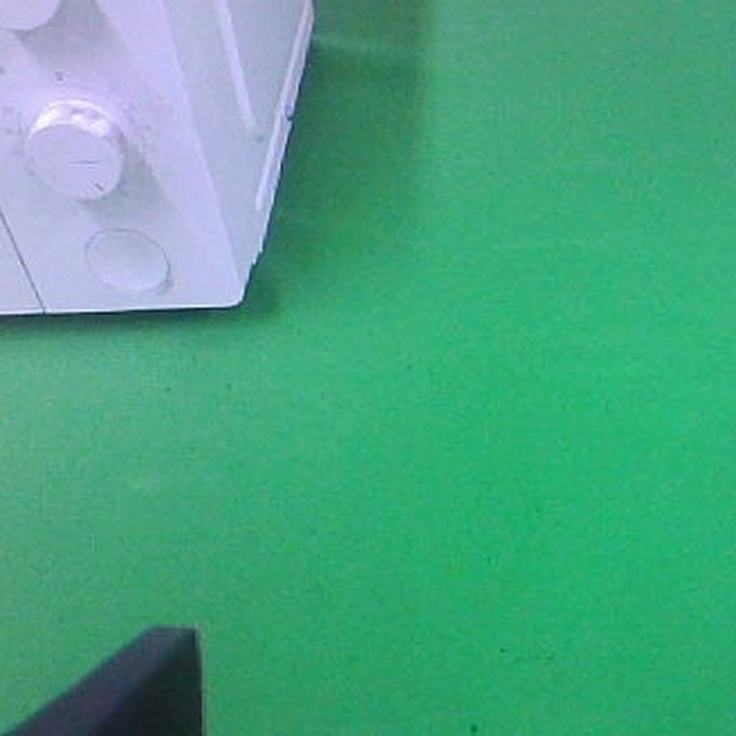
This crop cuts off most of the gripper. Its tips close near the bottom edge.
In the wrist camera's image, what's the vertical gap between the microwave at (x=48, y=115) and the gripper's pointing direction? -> up by 2.7 centimeters
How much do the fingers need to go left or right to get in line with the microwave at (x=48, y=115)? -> left by 17.5 centimeters
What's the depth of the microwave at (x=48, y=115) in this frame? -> 43.8 centimeters
